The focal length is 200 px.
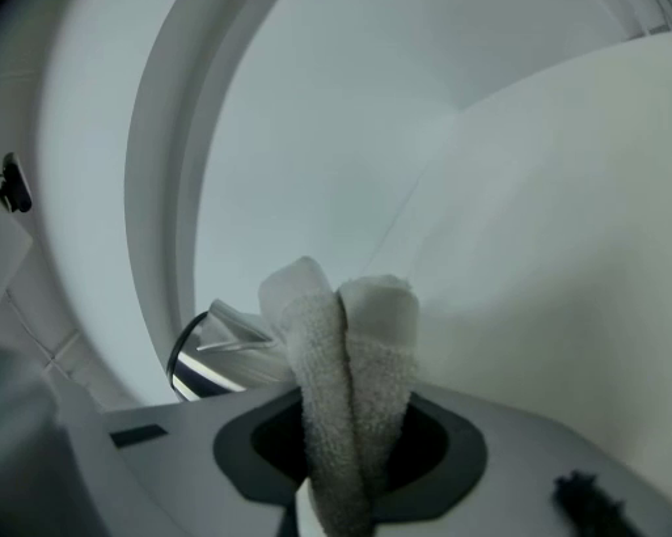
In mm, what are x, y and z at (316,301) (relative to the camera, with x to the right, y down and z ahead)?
(-9, 15, 86)

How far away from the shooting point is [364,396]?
6.2 cm

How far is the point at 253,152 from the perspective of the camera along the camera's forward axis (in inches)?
17.03

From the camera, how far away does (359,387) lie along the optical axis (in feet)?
0.208

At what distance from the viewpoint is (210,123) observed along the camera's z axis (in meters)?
0.401

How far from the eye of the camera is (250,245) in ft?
1.834

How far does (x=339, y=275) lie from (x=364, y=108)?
431mm

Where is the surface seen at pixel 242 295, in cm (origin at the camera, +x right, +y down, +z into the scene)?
(-32.5, 9.2, 66.0)

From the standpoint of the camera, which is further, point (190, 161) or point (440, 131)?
point (190, 161)

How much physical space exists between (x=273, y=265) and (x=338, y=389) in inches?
21.83

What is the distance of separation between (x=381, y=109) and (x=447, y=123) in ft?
0.501

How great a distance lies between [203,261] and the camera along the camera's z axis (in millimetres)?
610

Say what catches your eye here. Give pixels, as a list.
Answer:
- folded cloth (351,347)

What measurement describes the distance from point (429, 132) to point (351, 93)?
191 mm

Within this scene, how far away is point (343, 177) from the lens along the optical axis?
44.3 centimetres

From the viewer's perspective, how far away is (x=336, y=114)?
37.6 centimetres

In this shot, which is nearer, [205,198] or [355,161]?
[355,161]

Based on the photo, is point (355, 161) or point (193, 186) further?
point (193, 186)
